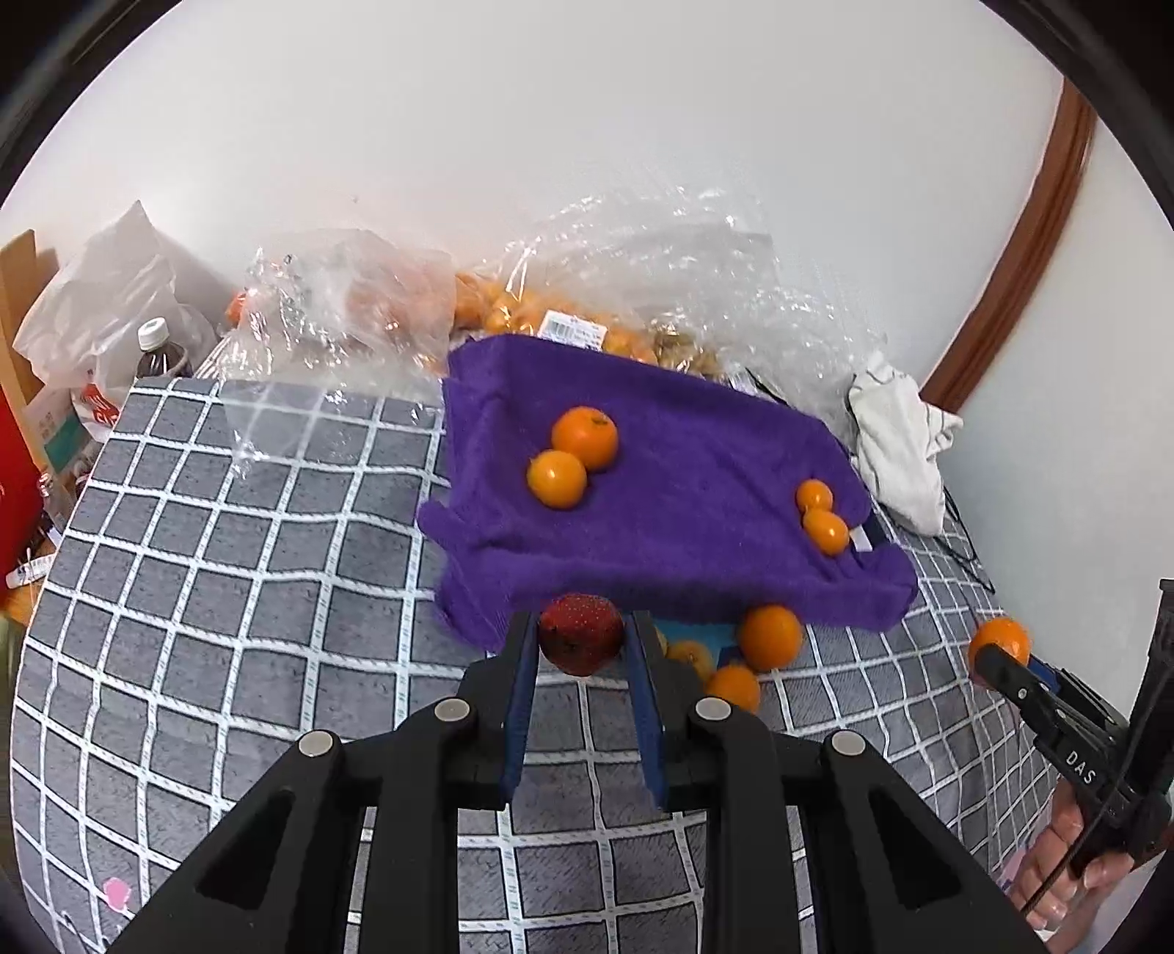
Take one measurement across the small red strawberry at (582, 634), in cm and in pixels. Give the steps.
True size ≈ 2.2 cm
Edges: (555, 600), (605, 662)
Size in pixels = √((605 − 555)² + (662 − 600)²) = 80 px
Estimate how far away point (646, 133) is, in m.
0.326
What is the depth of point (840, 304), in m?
0.485
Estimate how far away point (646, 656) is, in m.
0.096
